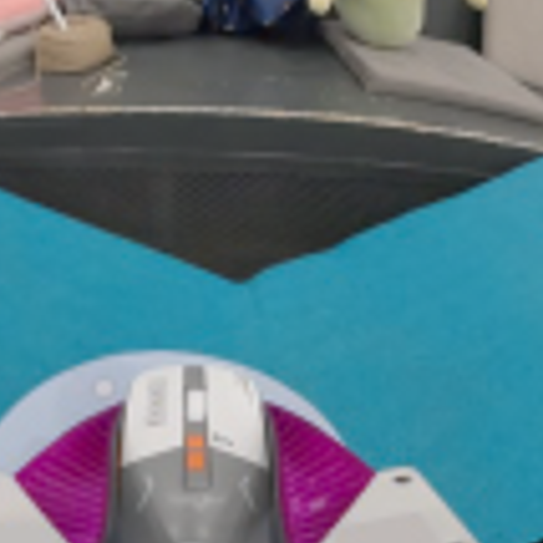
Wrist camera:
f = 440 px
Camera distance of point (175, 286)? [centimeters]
About 32 cm

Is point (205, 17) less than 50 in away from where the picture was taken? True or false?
True

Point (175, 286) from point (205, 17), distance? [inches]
About 31 in

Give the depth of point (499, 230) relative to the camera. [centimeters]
About 43 cm

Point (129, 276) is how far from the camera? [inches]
About 12 in

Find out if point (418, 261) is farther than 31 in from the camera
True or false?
False

